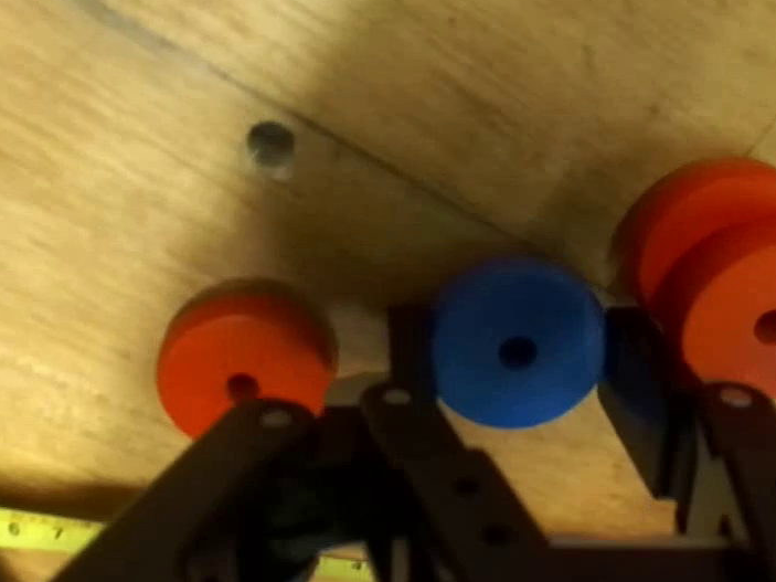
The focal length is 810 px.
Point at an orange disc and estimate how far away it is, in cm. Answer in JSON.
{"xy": [248, 346], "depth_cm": 15.8}
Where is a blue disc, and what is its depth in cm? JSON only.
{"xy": [518, 316], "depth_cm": 15.1}
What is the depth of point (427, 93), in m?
0.147
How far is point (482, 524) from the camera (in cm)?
9.0
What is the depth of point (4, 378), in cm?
17.4
